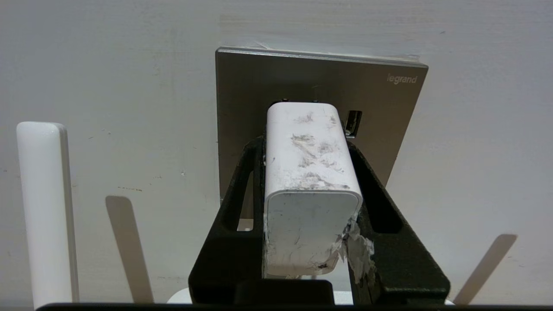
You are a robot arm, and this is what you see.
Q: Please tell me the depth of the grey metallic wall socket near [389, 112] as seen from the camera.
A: 12.9 centimetres.
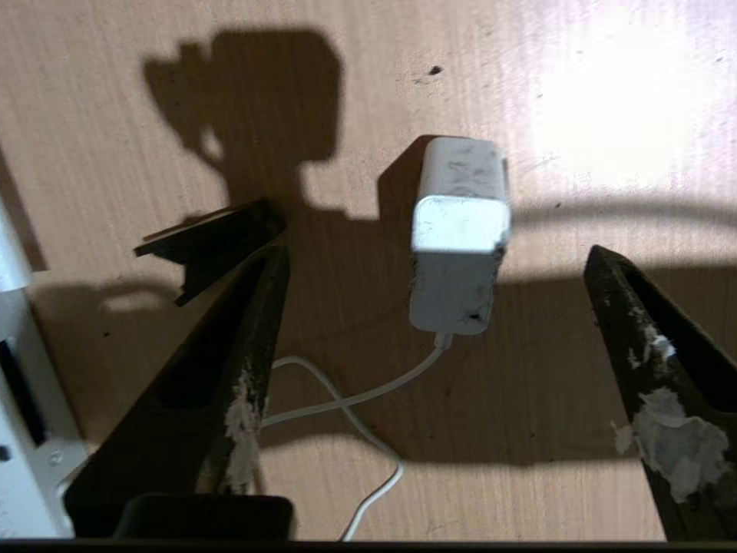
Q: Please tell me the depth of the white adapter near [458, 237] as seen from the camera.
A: 15.8 centimetres.
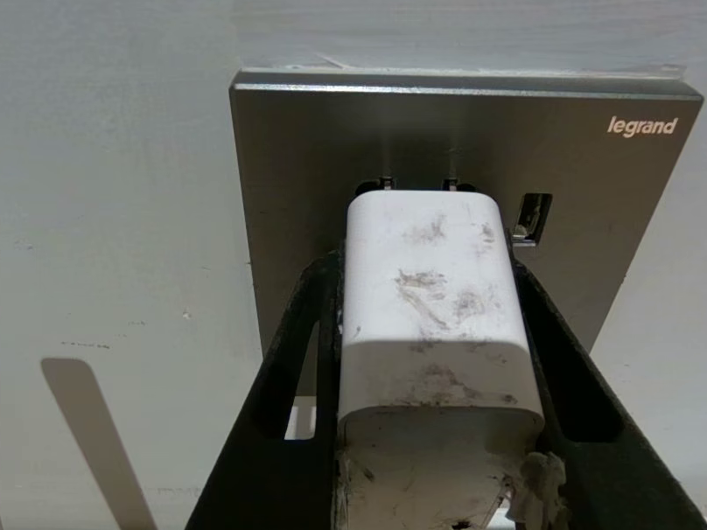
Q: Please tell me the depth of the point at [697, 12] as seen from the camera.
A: 10.7 centimetres.
